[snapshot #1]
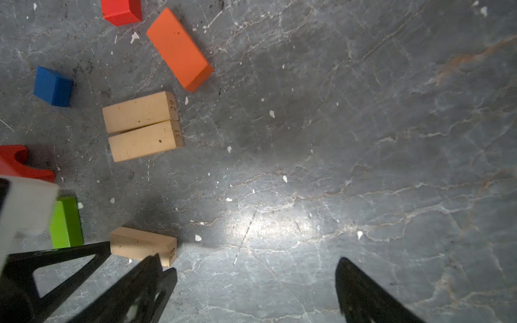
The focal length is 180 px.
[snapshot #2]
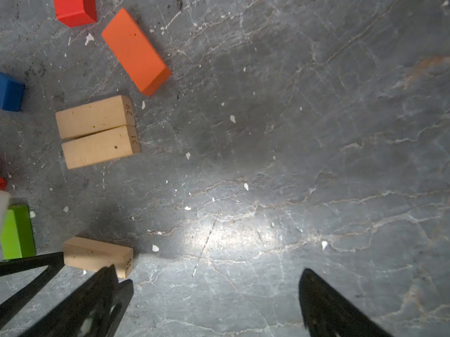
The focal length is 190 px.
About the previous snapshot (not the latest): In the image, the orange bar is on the left.
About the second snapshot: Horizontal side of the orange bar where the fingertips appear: right
